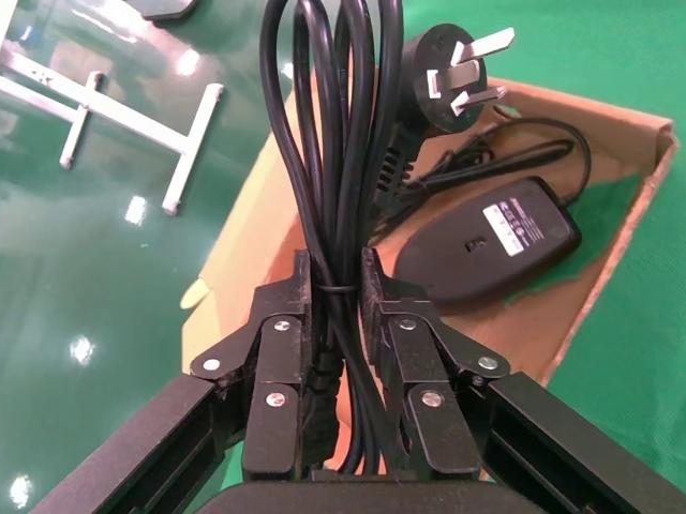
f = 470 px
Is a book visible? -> no
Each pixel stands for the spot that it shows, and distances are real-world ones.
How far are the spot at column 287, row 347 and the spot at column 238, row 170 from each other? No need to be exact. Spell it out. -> fifty-six inches
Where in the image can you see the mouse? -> column 489, row 239
